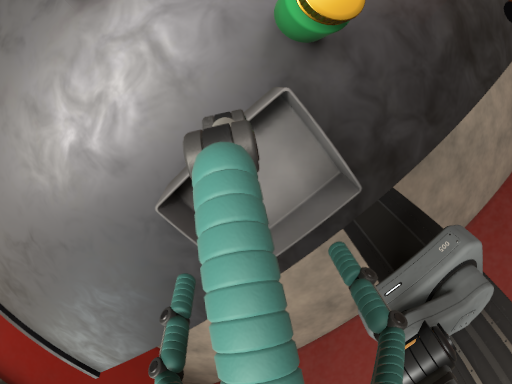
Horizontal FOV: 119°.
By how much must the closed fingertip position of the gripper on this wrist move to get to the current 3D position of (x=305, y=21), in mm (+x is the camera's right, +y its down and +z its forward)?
(44, -171, -1)

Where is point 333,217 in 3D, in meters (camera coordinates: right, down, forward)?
(0.110, 0.036, 0.339)

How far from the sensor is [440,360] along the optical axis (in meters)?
0.22

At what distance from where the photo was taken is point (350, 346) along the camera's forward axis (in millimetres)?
1649

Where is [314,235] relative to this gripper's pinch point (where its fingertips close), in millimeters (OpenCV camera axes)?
(87, 37, 175)

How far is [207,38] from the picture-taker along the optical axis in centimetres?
22.9

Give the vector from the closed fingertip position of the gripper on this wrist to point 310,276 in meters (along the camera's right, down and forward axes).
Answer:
(0.363, 0.533, 1.374)

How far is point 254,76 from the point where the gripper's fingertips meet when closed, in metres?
0.17

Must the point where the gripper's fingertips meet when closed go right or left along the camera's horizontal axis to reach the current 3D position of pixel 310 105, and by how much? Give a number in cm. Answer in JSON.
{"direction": "right", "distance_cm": 6.6}

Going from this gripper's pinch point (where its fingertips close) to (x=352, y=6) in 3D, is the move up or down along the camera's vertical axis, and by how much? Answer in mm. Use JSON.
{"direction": "up", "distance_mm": 171}

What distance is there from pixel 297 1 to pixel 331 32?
4.4cm

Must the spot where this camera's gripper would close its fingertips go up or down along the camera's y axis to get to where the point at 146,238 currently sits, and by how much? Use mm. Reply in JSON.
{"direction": "down", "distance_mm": 40}

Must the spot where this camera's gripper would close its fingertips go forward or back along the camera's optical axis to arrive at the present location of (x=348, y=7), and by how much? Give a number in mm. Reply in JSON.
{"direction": "back", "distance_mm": 29}

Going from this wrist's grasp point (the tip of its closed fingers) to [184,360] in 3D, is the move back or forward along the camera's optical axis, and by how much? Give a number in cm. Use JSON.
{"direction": "back", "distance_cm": 5.3}

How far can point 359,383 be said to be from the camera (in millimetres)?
1348

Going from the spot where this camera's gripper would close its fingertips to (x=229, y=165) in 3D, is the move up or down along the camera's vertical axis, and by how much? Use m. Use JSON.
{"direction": "up", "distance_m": 0.032}

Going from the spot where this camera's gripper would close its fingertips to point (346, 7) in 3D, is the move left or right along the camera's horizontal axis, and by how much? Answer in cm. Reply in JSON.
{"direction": "right", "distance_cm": 7.3}

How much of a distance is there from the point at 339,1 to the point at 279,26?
0.299 ft

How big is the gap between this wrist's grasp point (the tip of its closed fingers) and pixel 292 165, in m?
0.14
